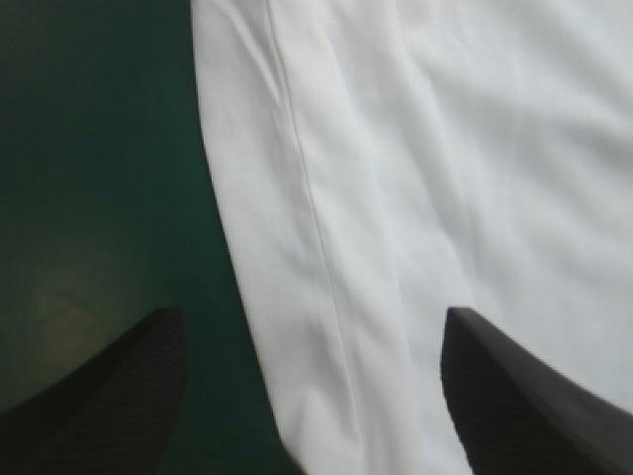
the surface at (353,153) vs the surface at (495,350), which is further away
The surface at (353,153).
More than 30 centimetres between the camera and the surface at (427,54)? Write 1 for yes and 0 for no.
0
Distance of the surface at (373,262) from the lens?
20.4 centimetres.
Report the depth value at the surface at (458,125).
21.0 centimetres.
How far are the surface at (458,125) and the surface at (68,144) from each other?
16.2 centimetres.
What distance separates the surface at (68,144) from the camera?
20.0 centimetres.
